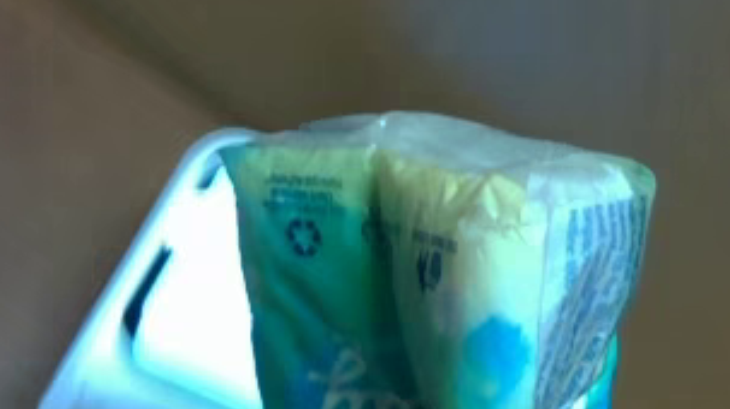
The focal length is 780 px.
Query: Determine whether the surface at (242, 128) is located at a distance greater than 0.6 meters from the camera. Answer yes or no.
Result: No.
